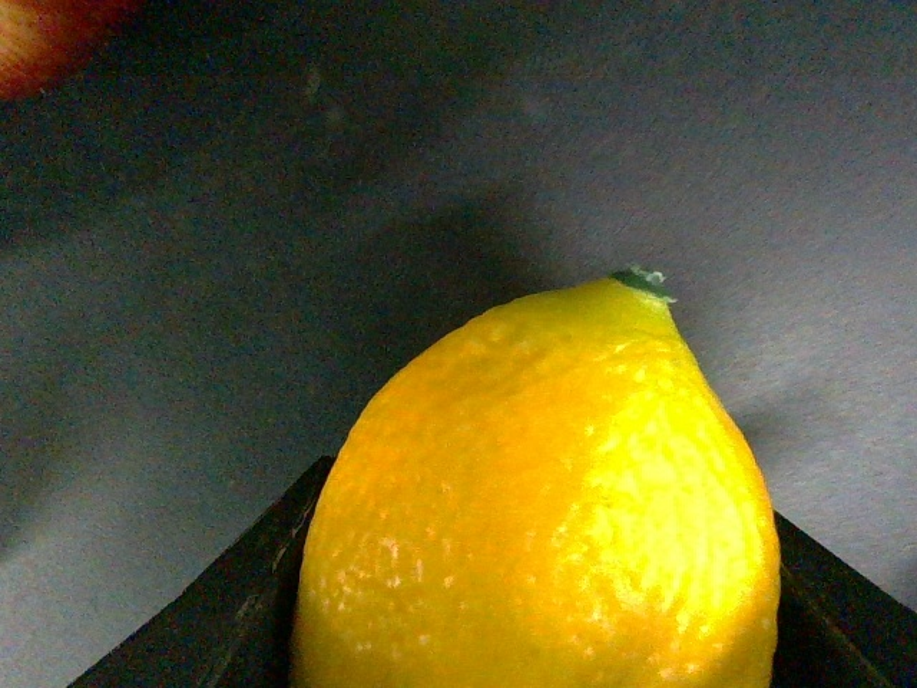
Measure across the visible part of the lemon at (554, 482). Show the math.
Real size ≈ 5.4 cm
Edge pixels: (325, 482), (764, 482)
Apparent size = 764 − 325 = 439 px
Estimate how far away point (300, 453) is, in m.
0.135
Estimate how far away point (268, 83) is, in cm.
12.9
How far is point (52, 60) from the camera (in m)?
0.102
